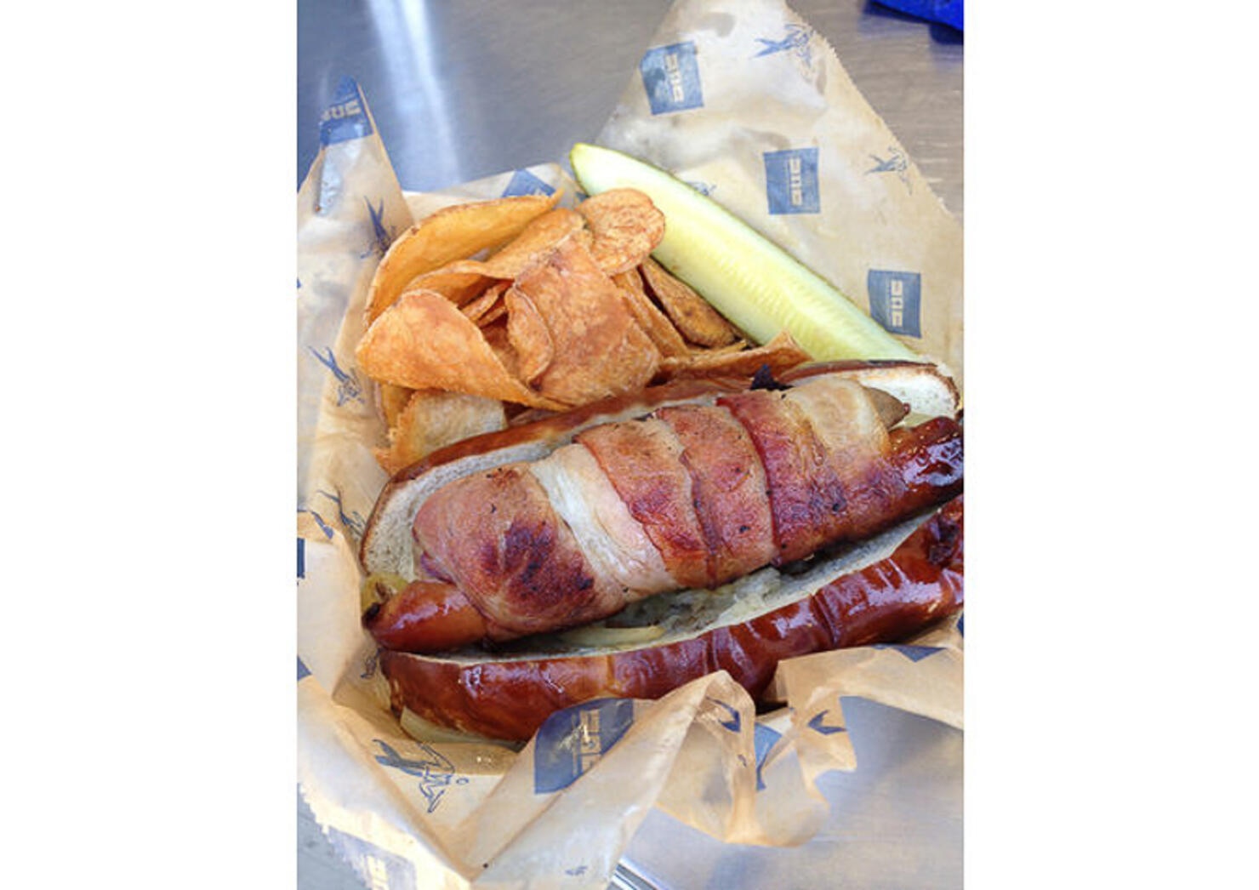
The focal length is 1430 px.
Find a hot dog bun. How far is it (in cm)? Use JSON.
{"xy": [677, 619], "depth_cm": 40.1}
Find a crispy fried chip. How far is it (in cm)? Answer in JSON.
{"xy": [438, 351], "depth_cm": 40.7}
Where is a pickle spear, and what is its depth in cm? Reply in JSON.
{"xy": [740, 265], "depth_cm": 46.0}
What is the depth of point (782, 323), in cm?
45.5
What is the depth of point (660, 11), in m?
0.469
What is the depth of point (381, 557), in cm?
41.0
